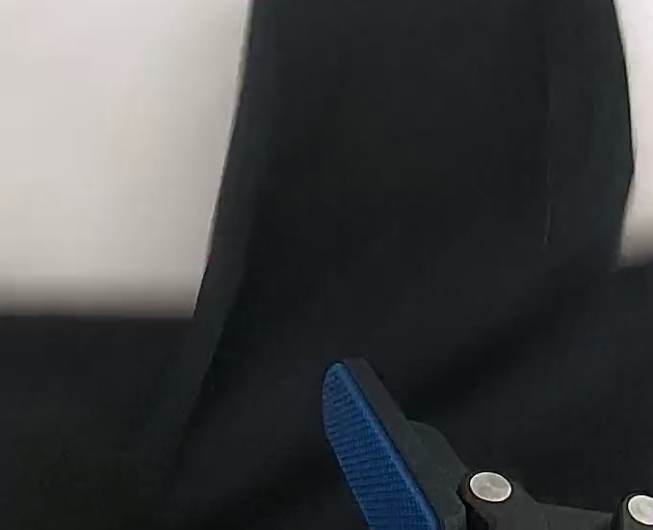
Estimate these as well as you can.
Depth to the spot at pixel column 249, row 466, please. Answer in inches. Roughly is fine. Looks like 7 inches.
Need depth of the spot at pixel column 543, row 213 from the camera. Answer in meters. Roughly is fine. I'd say 0.19 meters.
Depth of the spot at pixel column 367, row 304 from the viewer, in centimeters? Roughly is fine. It's 20 centimeters away.
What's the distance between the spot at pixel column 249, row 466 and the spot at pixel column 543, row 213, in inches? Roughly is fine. Best guess: 5 inches.
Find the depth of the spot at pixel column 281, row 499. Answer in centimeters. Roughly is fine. Somewhere near 18 centimeters.
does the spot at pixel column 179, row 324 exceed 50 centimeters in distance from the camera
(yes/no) no
